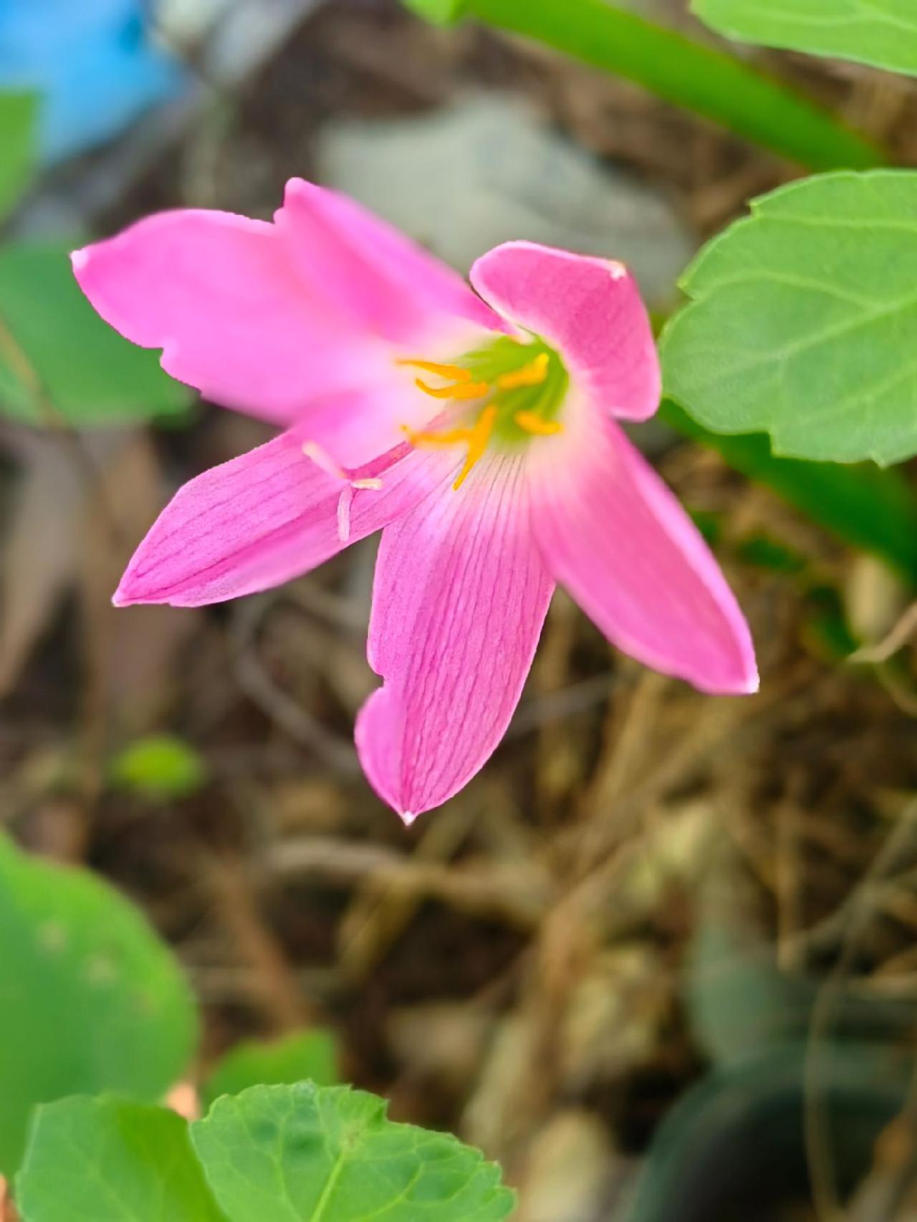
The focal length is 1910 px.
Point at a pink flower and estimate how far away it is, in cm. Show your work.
Position in the image: (420, 458)
Endpoints: (137, 224), (754, 688)
Span in pixels = sqrt((754 - 137)^2 + (688 - 224)^2) = 772 px
Real span: about 6.0 cm
Distance from the camera = focal length * real span / span in pixels = 1910 * 6.0 / 772 = 14.8 cm
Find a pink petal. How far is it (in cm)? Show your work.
Position in the image: (453, 635)
Endpoints: (405, 819), (496, 456)
Span in pixels = sqrt((496 - 405)^2 + (819 - 456)^2) = 374 px
Real span: about 3.1 cm
Distance from the camera = focal length * real span / span in pixels = 1910 * 3.1 / 374 = 15.8 cm
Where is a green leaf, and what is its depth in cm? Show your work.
Position in the image: (275, 1064)
Endpoints: (202, 1086), (337, 1050)
Span in pixels = sqrt((337 - 202)^2 + (1086 - 1050)^2) = 140 px
Real span: about 1.7 cm
Distance from the camera = focal length * real span / span in pixels = 1910 * 1.7 / 140 = 23.2 cm
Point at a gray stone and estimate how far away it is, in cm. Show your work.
Position in the image: (505, 188)
Endpoints: (322, 137), (692, 240)
Span in pixels = sqrt((692 - 322)^2 + (240 - 137)^2) = 384 px
Real span: about 6.4 cm
Distance from the camera = focal length * real span / span in pixels = 1910 * 6.4 / 384 = 31.8 cm
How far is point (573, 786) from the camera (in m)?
0.294
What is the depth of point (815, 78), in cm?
29.0
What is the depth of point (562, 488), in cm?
15.3
